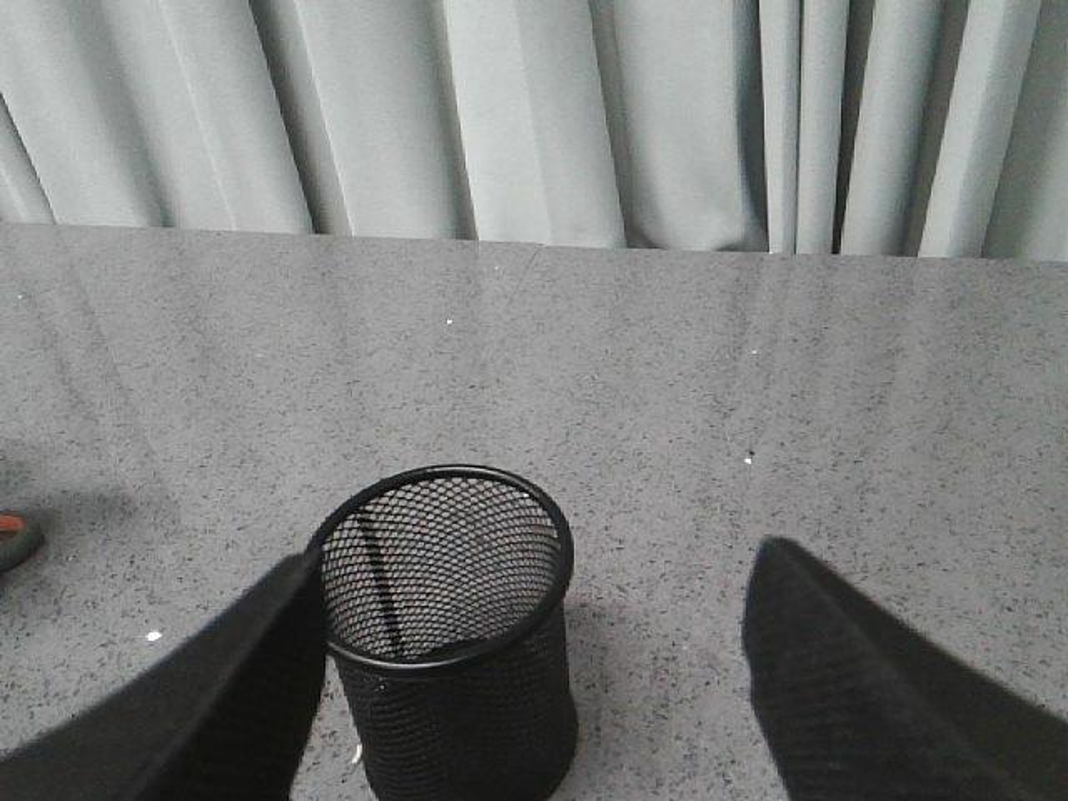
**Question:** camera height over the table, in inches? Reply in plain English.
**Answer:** The lens's height over the table is 11 in.

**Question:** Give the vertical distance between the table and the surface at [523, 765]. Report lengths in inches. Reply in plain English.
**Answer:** Measured up from the table, the surface at [523, 765] is at 1 in.

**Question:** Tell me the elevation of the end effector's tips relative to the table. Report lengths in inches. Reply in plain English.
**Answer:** The fingertips are 8 in off the table.

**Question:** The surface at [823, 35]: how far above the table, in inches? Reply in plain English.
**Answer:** Measured up from the table, the surface at [823, 35] is at 6 in.

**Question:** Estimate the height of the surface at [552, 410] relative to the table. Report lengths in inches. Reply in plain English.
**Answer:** Relative to the table, the height of the surface at [552, 410] is 0 in.

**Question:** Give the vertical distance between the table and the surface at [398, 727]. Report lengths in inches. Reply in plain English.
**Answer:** Measured up from the table, the surface at [398, 727] is at 2 in.

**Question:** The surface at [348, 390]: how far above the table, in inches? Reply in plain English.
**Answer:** Measured up from the table, the surface at [348, 390] is at 0 in.

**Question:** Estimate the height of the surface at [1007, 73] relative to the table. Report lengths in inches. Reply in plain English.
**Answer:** Relative to the table, the height of the surface at [1007, 73] is 5 in.

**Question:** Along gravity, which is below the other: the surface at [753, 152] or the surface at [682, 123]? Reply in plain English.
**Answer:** Of the surface at [753, 152] and the surface at [682, 123], the surface at [753, 152] is lower.

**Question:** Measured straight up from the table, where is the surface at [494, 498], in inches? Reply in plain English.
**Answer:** Relative to the table, the height of the surface at [494, 498] is 3 in.

